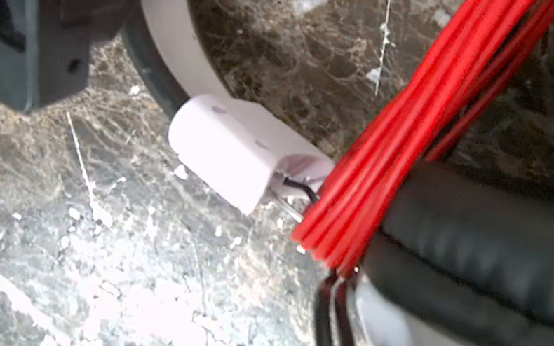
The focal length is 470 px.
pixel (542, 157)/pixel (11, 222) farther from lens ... pixel (11, 222)
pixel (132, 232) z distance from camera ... 188 mm
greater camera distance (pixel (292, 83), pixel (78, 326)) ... pixel (78, 326)
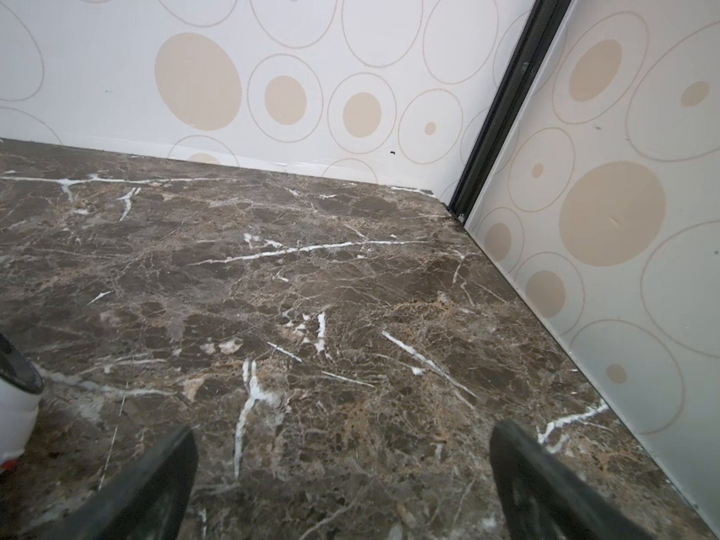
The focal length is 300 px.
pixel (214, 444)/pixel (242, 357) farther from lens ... pixel (242, 357)
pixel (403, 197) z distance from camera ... 491 mm
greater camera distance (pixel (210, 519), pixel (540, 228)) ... pixel (540, 228)
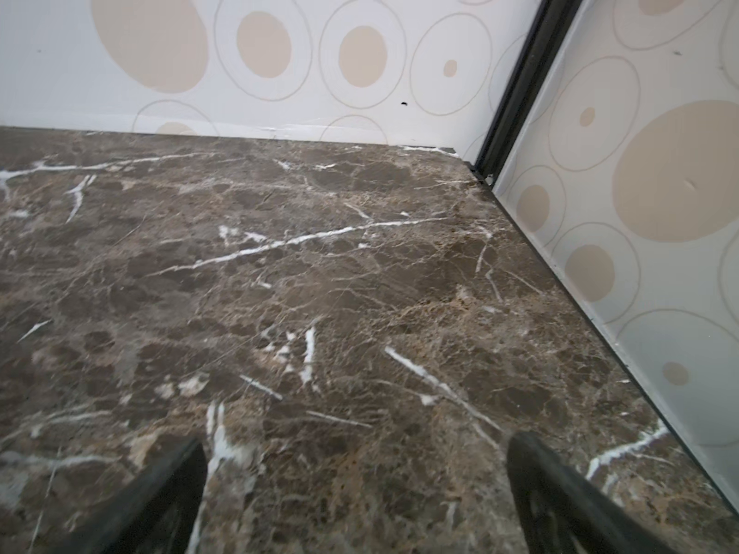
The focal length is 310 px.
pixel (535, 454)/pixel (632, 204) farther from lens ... pixel (632, 204)
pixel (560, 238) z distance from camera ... 380 mm
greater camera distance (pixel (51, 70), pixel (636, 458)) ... pixel (51, 70)
